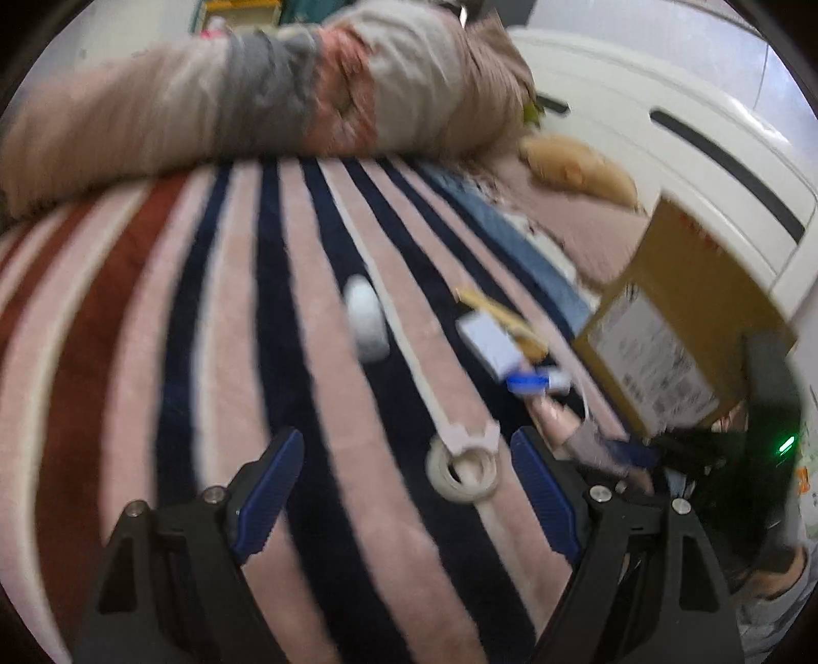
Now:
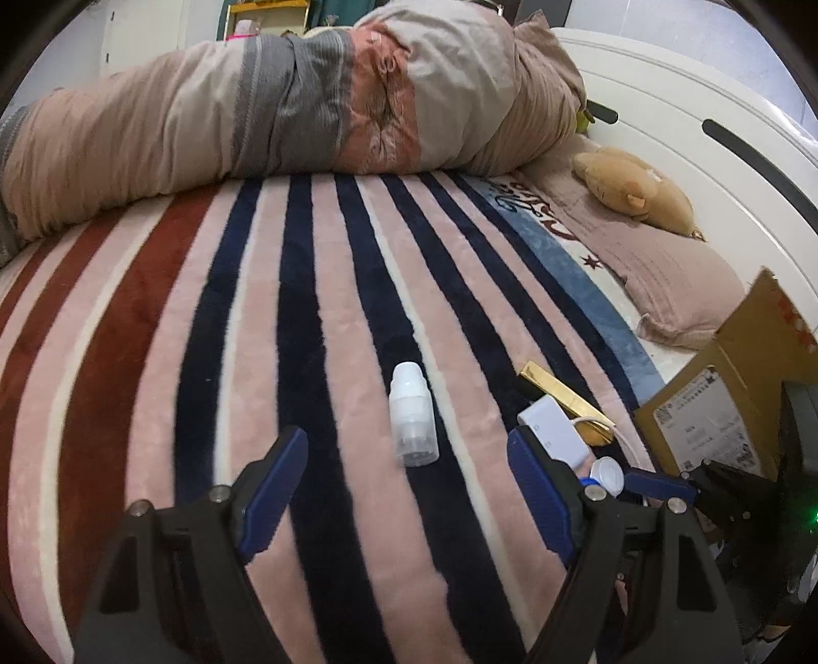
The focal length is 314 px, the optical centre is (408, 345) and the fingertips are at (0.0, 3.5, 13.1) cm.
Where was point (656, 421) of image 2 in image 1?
[590, 343]
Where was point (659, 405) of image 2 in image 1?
[591, 328]
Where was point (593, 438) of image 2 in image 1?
[530, 352]
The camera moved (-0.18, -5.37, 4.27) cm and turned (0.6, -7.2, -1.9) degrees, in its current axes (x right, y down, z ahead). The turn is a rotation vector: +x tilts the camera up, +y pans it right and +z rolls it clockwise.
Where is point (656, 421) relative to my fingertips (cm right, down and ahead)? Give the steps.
In image 1: (590, 343)
Lens distortion: too large to triangulate
Depth ≈ 19.7 cm
Right of the camera ≈ 20.9 cm
Down from the camera ≈ 6.4 cm
Offset = (right, down, depth) - fingertips = (20.9, 6.4, 19.7) - (0.0, 3.5, 13.1) = (20.9, 2.9, 6.6) cm
Is that point where the fingertips would close? no
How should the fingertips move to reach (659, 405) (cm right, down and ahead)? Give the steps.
In image 1: (591, 328)
Lens distortion: too large to triangulate
Depth ≈ 19.3 cm
Right of the camera ≈ 20.7 cm
Down from the camera ≈ 4.9 cm
Offset = (right, down, depth) - fingertips = (20.7, 4.9, 19.3) - (0.0, 3.5, 13.1) = (20.7, 1.4, 6.2) cm
Is that point where the fingertips would close? no
